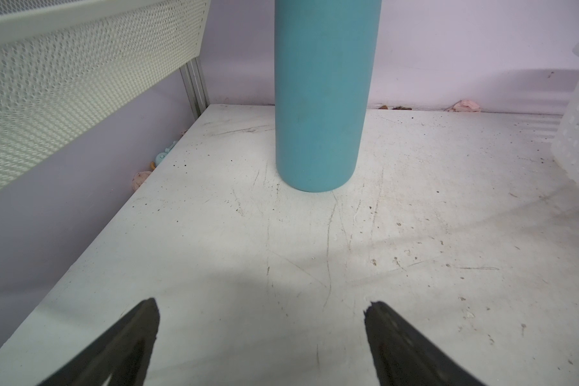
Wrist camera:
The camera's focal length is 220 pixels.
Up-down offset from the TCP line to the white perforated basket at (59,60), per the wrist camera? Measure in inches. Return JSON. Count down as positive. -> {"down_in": -3.7}
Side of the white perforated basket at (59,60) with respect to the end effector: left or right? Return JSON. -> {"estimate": "left"}
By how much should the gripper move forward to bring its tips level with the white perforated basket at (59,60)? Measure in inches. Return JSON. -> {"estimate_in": 2.1}
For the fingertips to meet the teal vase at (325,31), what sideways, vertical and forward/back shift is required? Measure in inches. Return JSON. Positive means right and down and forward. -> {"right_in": 1.7, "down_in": -4.5, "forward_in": 4.9}
